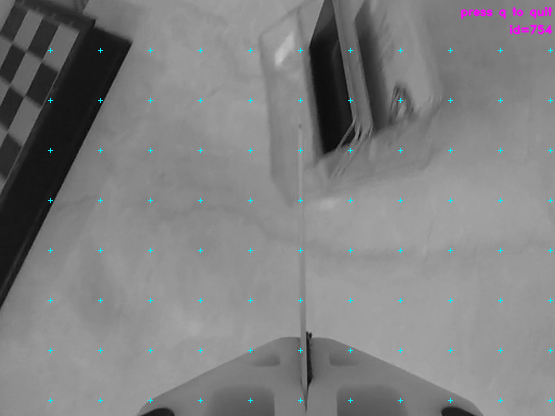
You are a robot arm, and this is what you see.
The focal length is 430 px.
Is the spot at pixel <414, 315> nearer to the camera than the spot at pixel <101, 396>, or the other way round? the spot at pixel <414, 315>
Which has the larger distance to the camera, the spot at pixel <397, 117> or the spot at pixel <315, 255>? the spot at pixel <315, 255>
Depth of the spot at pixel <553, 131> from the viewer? roughly 0.213 m
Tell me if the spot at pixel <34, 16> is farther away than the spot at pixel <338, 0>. yes
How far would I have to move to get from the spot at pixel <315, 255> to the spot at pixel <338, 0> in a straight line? roughly 0.150 m
